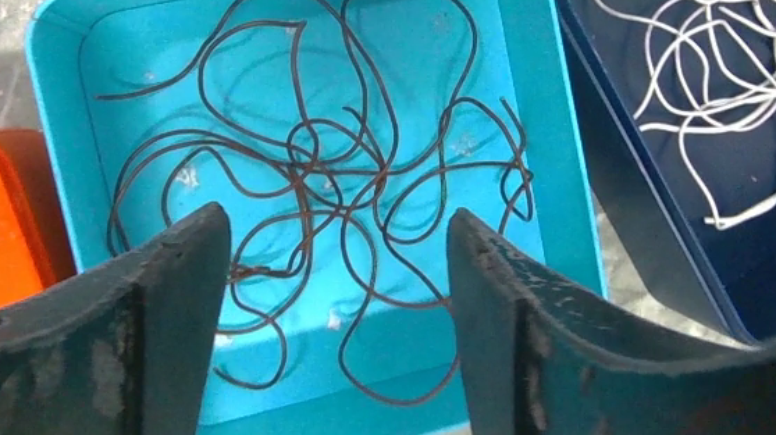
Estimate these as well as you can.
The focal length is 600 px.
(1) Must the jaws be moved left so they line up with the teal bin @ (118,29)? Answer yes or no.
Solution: yes
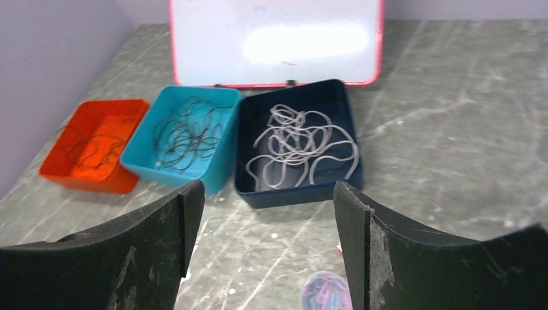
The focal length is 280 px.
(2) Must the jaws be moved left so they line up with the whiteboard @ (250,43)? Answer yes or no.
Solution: yes
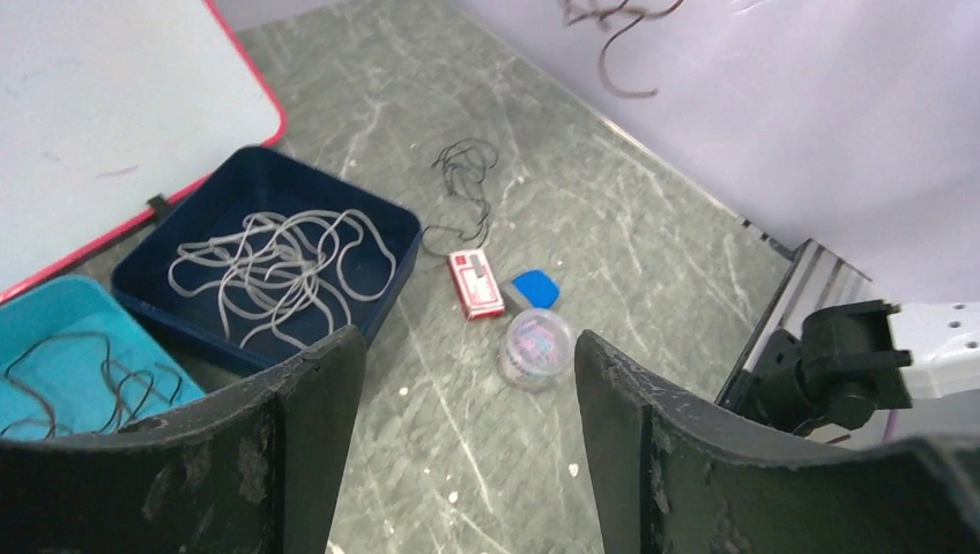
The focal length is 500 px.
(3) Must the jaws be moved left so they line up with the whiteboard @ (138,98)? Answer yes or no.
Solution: yes
